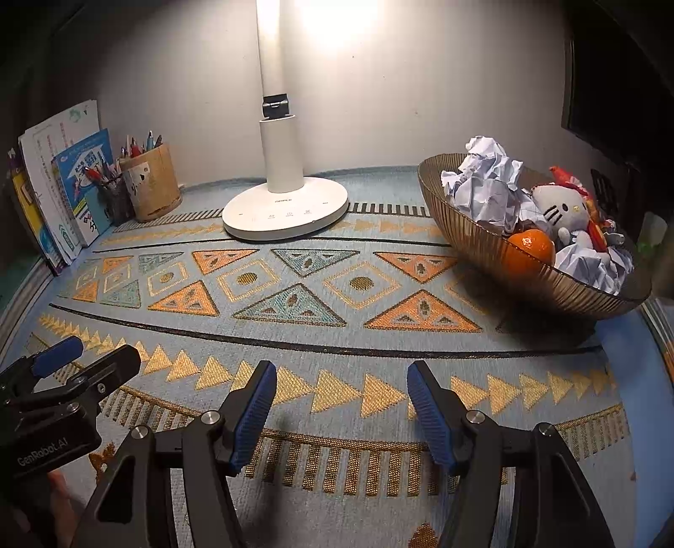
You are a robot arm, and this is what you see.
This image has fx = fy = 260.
quick check: the spot at pixel (127, 206) or the orange seen at (530, 249) closer to cam?
Answer: orange seen at (530, 249)
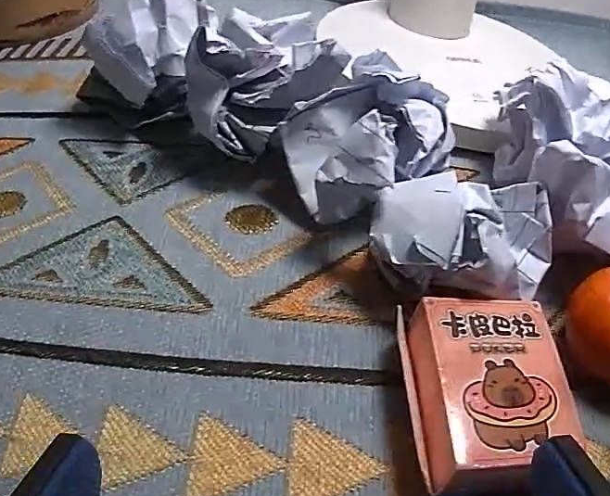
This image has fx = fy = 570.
quick check: the pink card box seen at (489, 396) or the spot at pixel (118, 326) closer to cam?
Answer: pink card box seen at (489, 396)
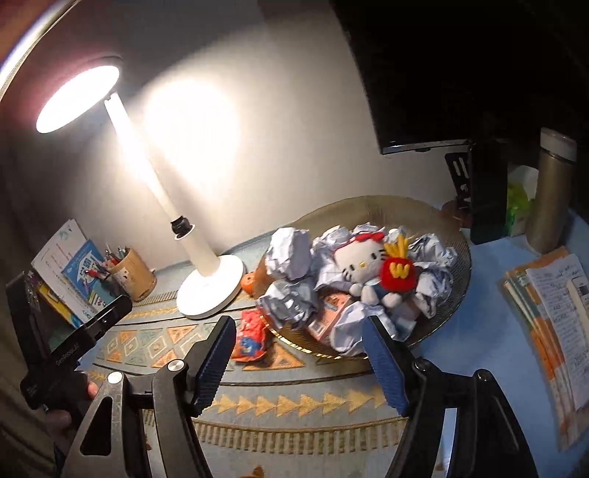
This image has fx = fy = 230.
quick check: the red snack packet seen at (250, 335) or the round wicker basket seen at (457, 235) closer to cam?
Answer: round wicker basket
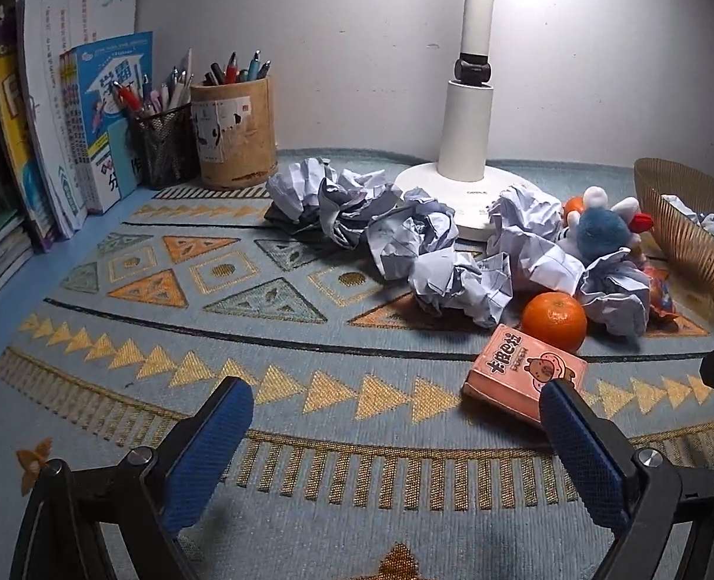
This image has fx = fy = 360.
quick check: the round pen cup seen at (233, 133) or the patterned mat seen at (174, 333) closer to cam?
Answer: patterned mat
